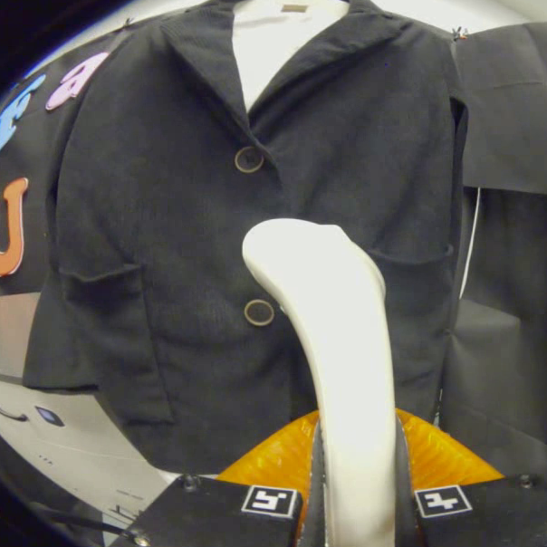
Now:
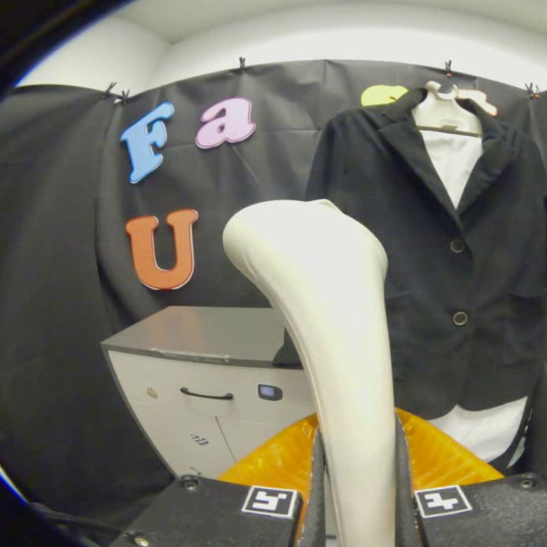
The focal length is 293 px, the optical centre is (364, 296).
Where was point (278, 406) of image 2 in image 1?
[65, 431]
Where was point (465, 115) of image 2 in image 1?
[329, 1]
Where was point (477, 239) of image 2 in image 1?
[293, 149]
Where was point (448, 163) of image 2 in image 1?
[264, 43]
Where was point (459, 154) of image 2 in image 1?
[292, 30]
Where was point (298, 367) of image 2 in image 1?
[55, 391]
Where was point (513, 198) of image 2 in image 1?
[384, 85]
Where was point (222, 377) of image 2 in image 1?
[17, 397]
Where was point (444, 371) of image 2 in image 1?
[244, 407]
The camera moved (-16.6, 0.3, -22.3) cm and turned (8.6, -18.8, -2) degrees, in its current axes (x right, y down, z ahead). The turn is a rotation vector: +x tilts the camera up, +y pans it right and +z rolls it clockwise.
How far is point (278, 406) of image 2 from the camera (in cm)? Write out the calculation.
Match in image 1: (65, 431)
Lens distortion: too large to triangulate
Estimated depth ≈ 47.1 cm
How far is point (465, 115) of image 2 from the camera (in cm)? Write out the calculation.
Match in image 1: (329, 1)
Lens distortion: too large to triangulate
Estimated depth ≈ 42.8 cm
